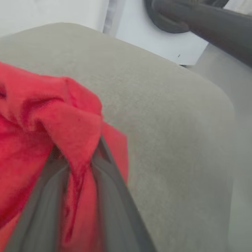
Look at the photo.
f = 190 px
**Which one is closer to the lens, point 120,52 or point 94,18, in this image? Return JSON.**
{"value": "point 120,52"}

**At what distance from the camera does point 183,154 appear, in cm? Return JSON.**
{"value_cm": 26}

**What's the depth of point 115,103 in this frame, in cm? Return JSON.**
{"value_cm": 29}

